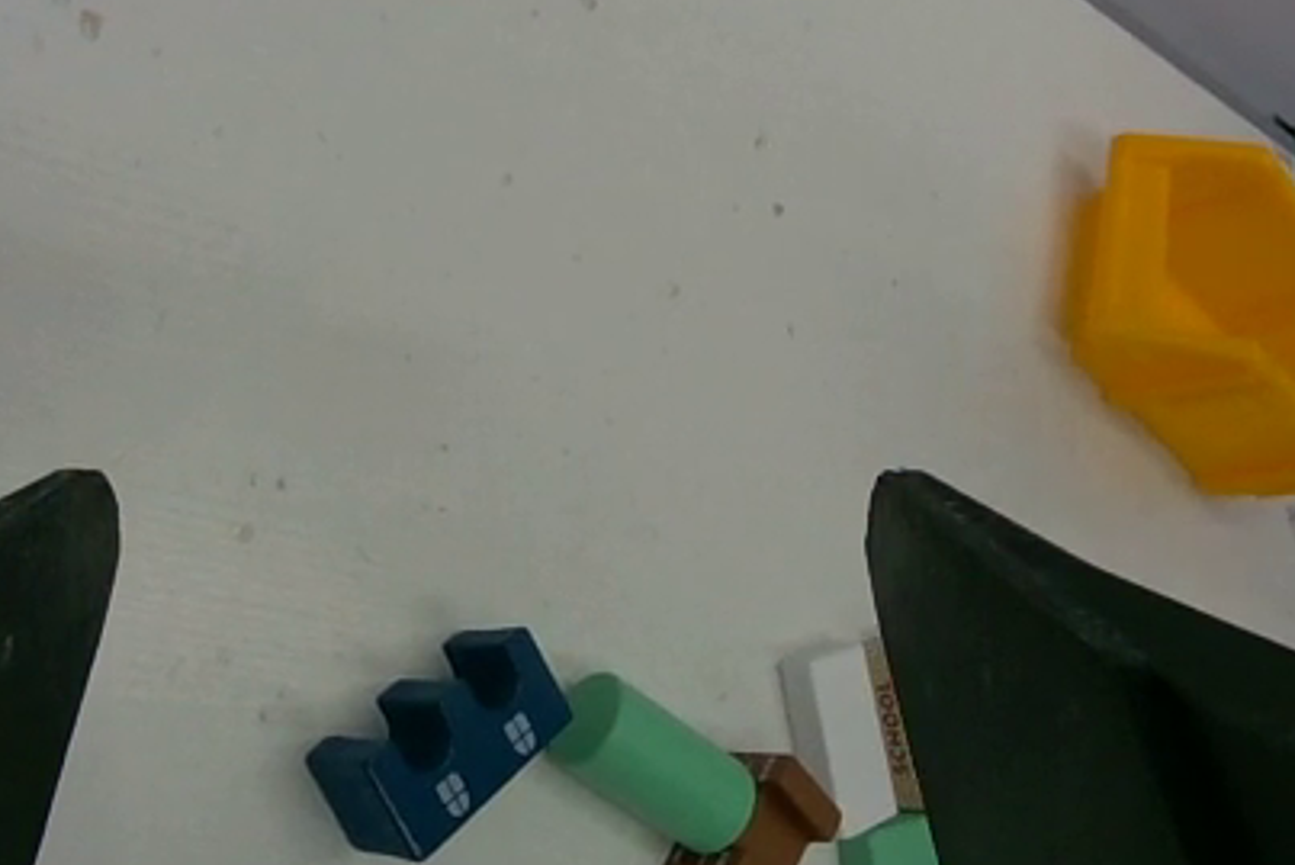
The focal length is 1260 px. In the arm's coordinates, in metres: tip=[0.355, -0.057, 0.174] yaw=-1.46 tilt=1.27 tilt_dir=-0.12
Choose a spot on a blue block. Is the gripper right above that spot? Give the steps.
Blue block: at (438, 744)
Spot straight below the gripper: (42, 672)
Gap right in the picture: about 0.090 m
Gap up in the picture: about -0.013 m
Picture right, in the arm's axes = (cos(yaw), sin(yaw)) = (cos(-1.46), sin(-1.46)) = (0.111, -0.994)
Picture up, in the arm's axes = (-sin(yaw), cos(yaw)) = (0.994, 0.111)
Move = gap right * picture right + gap up * picture up = 0.090 * (0.111, -0.994) + (-0.013) * (0.994, 0.111) = (-0.003, -0.091) m
New position = tip + move = (0.355, -0.057) + (-0.003, -0.091) = (0.352, -0.148) m
Length of the move = sqrt((-0.003)^2 + (-0.091)^2) = 0.091 m
Lined up (within 0.02 m)? 0.091 >= 0.02, so no
